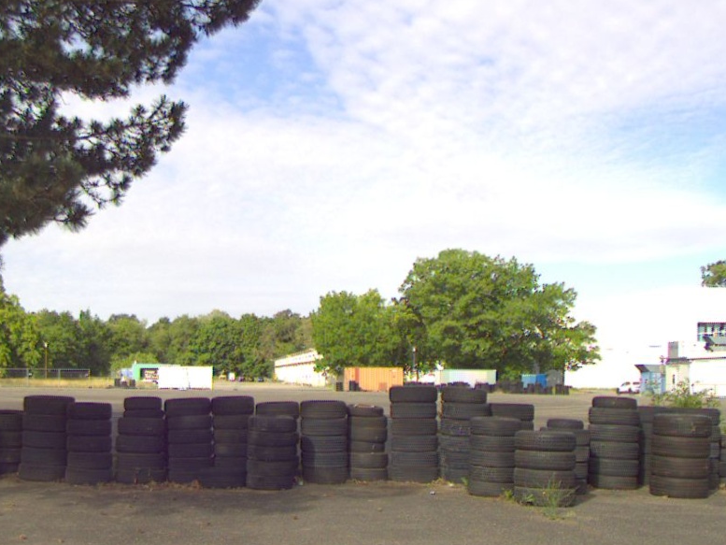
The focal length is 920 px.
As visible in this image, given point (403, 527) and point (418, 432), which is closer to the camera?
point (403, 527)

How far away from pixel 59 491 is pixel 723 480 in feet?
29.7

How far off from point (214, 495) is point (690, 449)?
20.6 ft

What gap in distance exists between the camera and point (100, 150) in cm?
1279

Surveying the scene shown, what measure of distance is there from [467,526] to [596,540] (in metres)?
1.08

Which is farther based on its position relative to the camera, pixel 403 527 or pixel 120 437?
pixel 120 437

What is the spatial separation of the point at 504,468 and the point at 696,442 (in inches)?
103

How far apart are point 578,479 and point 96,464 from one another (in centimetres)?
643

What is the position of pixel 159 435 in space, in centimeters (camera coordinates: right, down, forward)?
(-297, 227, 1307)

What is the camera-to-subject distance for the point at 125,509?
28.9ft

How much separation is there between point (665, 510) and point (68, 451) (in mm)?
7392

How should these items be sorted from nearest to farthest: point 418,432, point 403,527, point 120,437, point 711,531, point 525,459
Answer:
point 403,527
point 711,531
point 525,459
point 120,437
point 418,432

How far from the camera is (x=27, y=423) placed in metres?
12.2

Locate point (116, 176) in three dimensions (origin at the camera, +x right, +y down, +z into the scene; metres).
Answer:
(-3.56, -1.35, 13.06)

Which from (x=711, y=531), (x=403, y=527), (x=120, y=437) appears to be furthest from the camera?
(x=120, y=437)

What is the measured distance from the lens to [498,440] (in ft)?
38.6

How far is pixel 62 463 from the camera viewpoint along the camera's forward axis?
1216cm

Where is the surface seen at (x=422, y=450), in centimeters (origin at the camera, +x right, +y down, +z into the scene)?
(79, 237, 1299)

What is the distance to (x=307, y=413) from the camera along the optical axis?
41.6 feet

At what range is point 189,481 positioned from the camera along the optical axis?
11.0 metres

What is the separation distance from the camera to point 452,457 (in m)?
13.0

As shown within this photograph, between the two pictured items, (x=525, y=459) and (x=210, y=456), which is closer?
(x=525, y=459)

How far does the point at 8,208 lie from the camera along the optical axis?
8.40m
